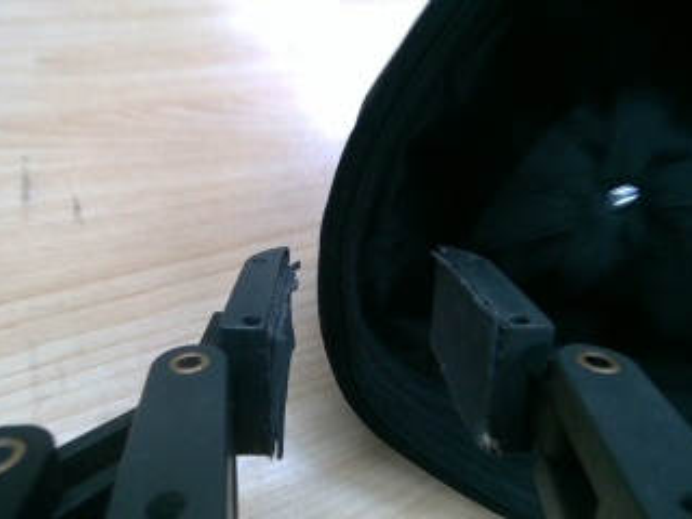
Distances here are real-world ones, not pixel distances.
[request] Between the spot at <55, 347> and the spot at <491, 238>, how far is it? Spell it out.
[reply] Sixteen centimetres
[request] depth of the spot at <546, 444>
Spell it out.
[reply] Seven centimetres
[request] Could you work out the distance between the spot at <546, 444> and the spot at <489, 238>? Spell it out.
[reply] Ten centimetres
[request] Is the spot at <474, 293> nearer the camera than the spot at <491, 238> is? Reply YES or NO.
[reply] YES
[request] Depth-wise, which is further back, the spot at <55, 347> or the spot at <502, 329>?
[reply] The spot at <55, 347>
